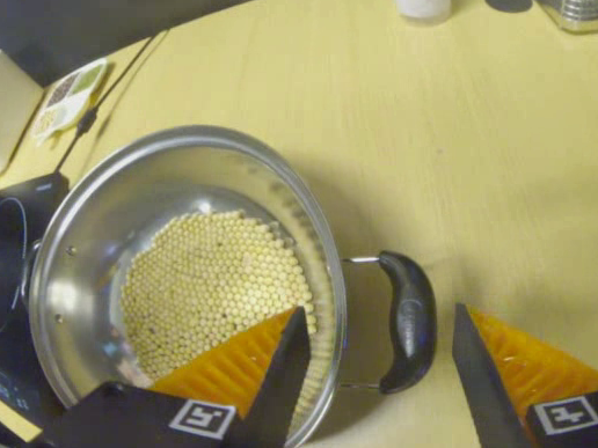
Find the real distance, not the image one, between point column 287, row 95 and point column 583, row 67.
29.7 cm
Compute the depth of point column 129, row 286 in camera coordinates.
31.2 cm
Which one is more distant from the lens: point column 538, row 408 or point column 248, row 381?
point column 248, row 381
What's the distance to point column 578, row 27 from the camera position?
24.3 cm
